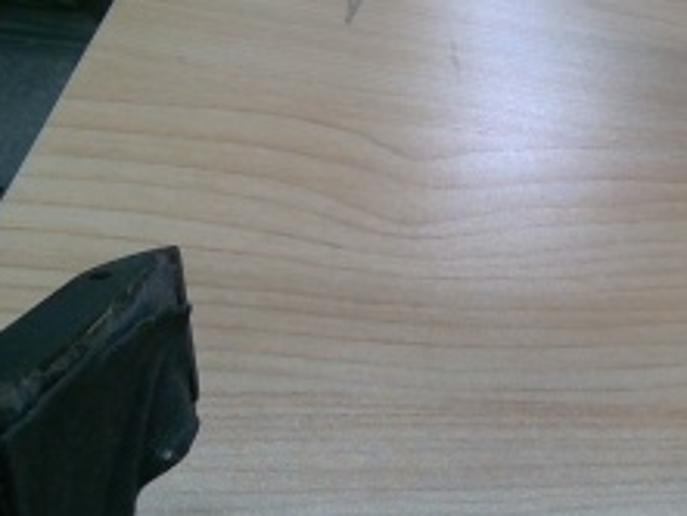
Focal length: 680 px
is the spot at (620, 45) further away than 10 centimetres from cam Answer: Yes.
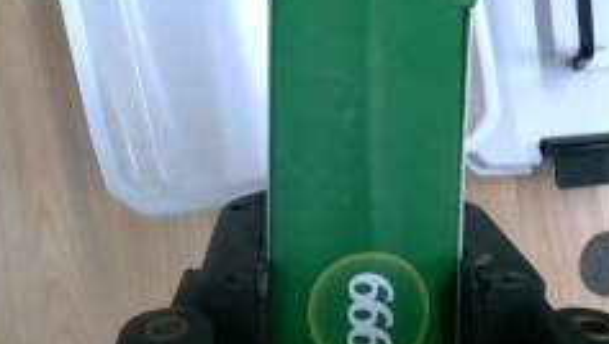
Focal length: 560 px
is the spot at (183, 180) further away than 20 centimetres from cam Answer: Yes.
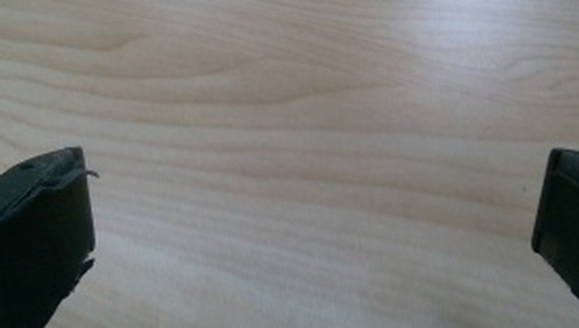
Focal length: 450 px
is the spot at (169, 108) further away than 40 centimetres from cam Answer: No.
